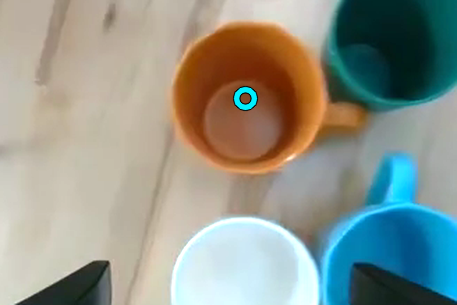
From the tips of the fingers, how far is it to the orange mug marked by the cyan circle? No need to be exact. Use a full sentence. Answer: The orange mug marked by the cyan circle is located 255 mm from the end effector's fingertips.
